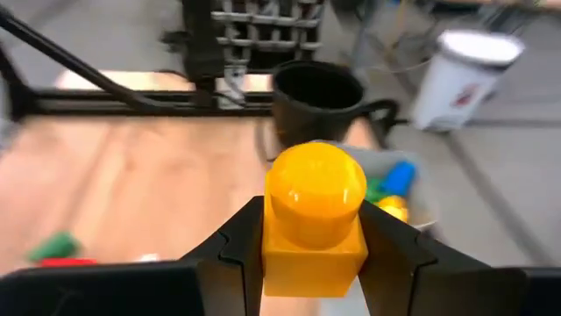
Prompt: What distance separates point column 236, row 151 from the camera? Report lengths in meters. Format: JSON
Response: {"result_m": 0.557}

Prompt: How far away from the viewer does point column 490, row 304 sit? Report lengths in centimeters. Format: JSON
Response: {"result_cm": 4.1}

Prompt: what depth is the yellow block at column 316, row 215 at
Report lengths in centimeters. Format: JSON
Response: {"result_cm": 7.1}

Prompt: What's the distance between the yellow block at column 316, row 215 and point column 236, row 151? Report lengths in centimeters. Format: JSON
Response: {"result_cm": 49.7}

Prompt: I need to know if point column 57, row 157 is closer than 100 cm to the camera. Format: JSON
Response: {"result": true}

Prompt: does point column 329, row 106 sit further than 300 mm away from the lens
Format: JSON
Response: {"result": true}

